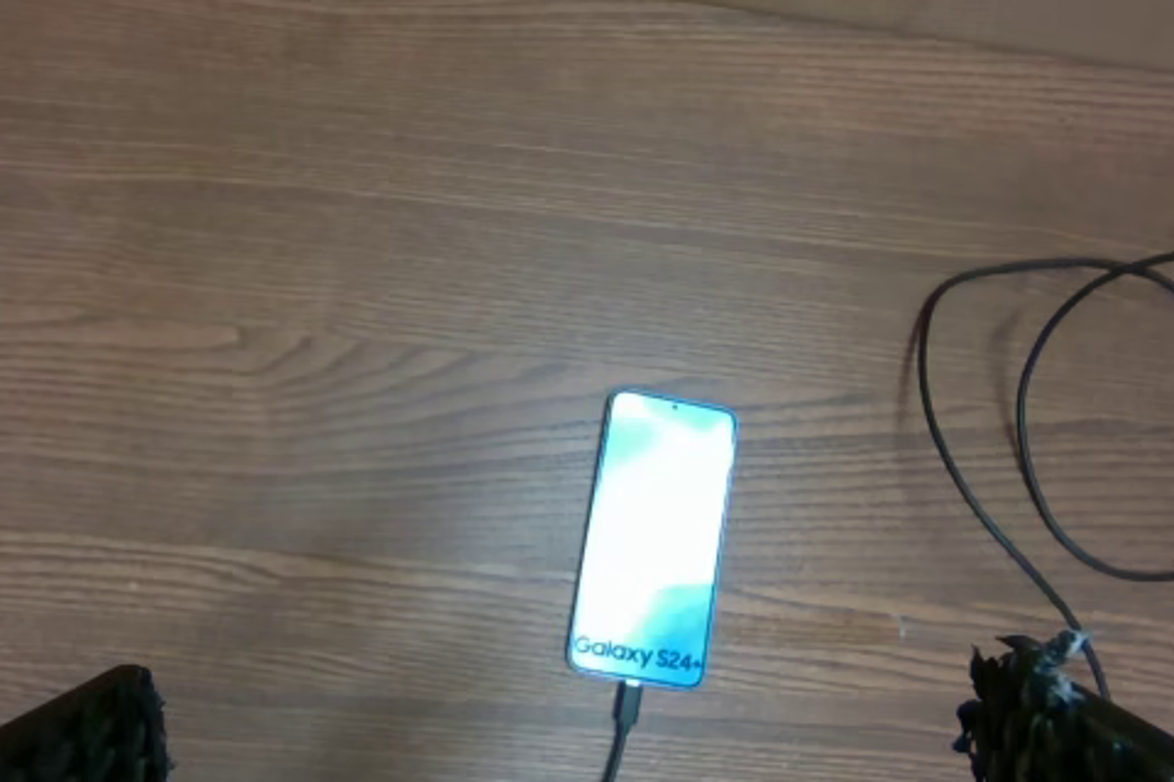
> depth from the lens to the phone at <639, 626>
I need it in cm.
roughly 43.3 cm
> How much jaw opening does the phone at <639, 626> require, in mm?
roughly 76 mm
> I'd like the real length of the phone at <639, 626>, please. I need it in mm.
roughly 158 mm
